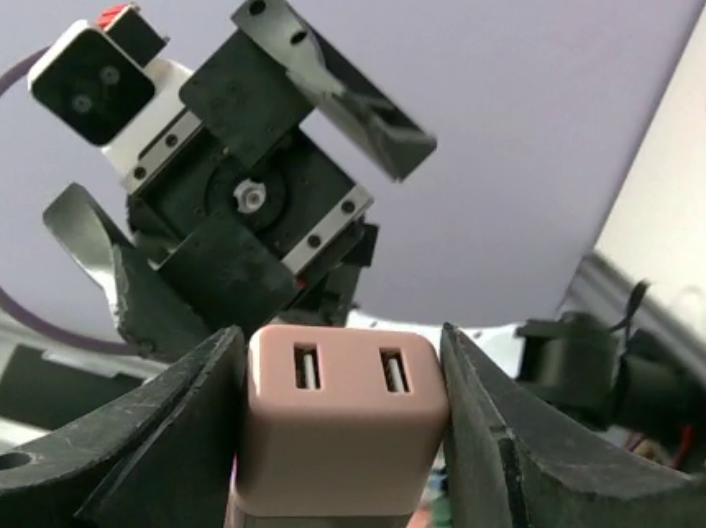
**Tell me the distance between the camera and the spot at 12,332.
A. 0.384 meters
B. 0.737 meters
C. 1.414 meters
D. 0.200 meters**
B. 0.737 meters

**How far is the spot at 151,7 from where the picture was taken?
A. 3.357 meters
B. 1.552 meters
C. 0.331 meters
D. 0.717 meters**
D. 0.717 meters

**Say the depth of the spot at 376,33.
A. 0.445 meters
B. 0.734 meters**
B. 0.734 meters

